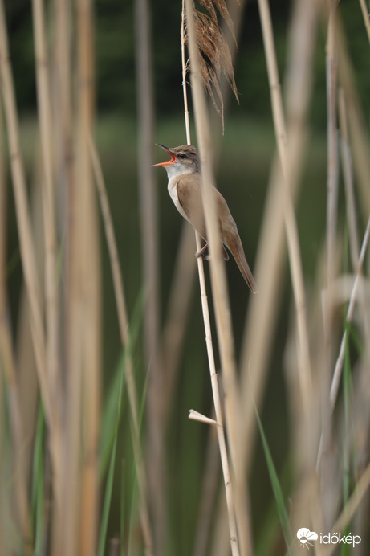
- distance from camera to the singing bird seen at (193,204) (inches): 36.0
- the point at (251,393) observed depth (inches): 20.7
- the point at (44,96) depth from viewpoint (inches): 21.8
- the point at (269,298) depth (from camera) (inches): 19.6
- true distance the singing bird seen at (193,204) to the point at (44,96) (inches): 14.7
- real distance the point at (69,417) to the point at (269,298) (inches): 4.9
- the point at (69,417) z distance from camera (inches): 20.4
